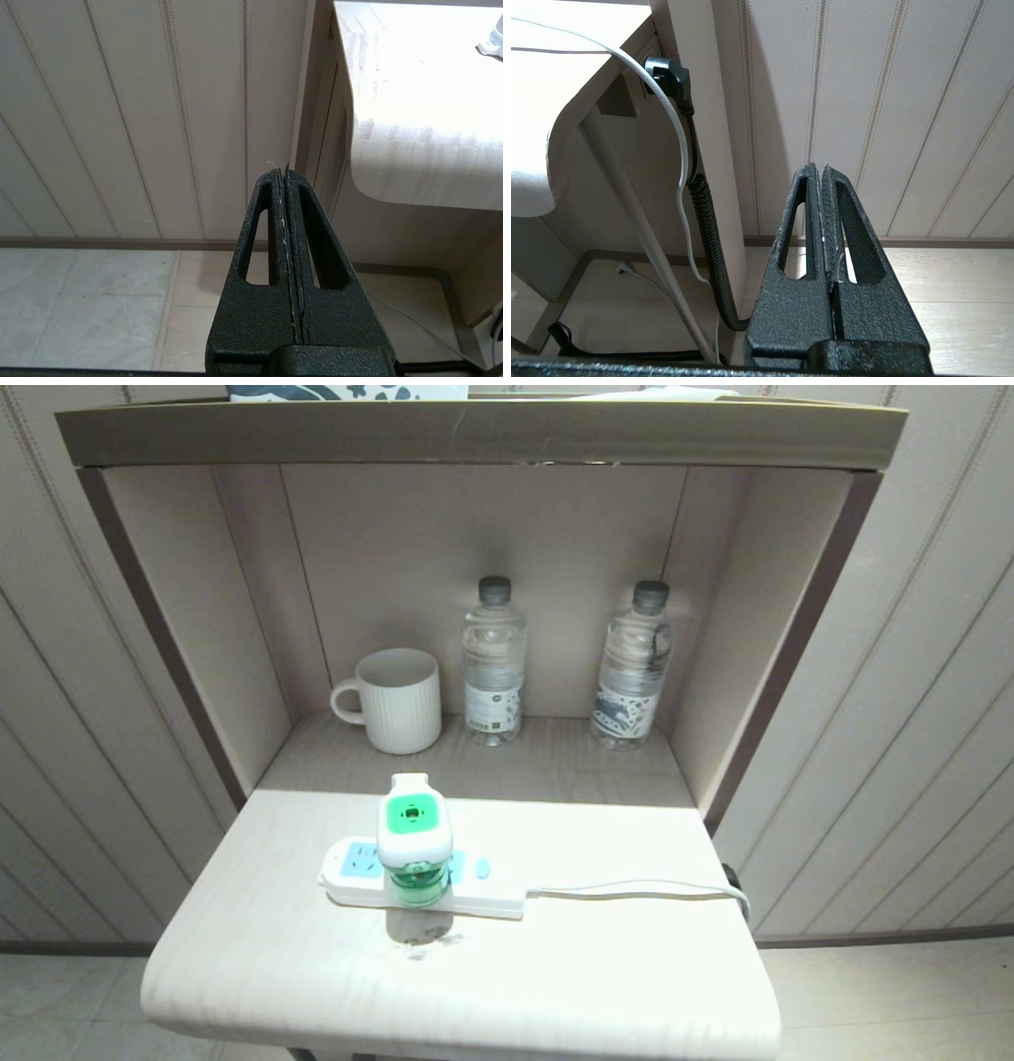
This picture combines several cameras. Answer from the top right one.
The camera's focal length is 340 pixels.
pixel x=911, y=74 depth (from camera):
59 centimeters
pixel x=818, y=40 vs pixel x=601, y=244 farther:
pixel x=601, y=244
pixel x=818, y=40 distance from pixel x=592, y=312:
87 centimeters
